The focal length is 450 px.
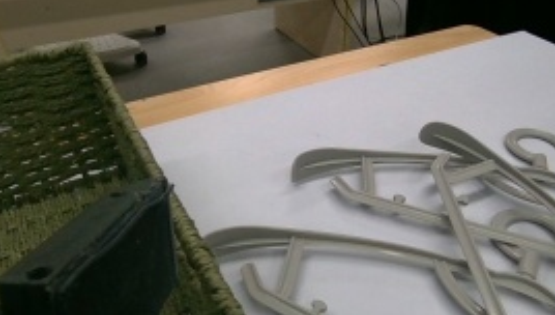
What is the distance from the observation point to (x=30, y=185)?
0.366 m

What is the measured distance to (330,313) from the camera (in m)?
0.285

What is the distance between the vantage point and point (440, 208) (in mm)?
362

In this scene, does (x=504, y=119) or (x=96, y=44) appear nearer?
(x=504, y=119)

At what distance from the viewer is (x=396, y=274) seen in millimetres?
308

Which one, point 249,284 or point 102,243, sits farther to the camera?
point 249,284

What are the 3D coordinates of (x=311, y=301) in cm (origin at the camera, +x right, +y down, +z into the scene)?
(2.3, 9.4, 28.9)

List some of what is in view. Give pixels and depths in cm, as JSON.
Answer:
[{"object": "basket wall", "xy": [197, 264], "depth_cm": 17.1}]

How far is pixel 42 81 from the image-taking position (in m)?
0.337

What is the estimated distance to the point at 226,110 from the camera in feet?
1.606

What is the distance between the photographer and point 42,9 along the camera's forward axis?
1299 mm

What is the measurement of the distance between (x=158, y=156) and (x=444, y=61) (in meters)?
0.394

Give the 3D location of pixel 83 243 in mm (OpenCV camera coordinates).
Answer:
(-29, 13, 70)

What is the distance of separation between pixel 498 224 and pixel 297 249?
0.536ft

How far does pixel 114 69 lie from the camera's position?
1870 millimetres

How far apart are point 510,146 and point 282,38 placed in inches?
70.72

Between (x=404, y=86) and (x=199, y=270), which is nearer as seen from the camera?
(x=199, y=270)

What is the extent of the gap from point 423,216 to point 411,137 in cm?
12.2
